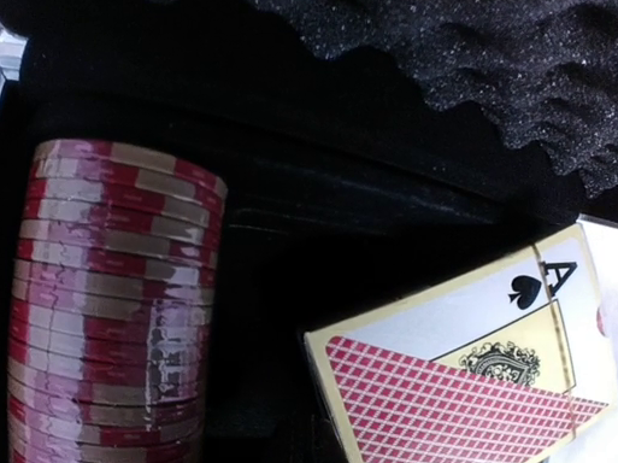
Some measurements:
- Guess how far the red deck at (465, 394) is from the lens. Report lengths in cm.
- Roughly 10.1 cm.
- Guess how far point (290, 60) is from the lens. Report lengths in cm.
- Roughly 7.8 cm.
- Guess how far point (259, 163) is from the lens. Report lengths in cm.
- Roughly 8.0 cm.
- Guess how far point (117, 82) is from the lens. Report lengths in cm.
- Roughly 6.4 cm.
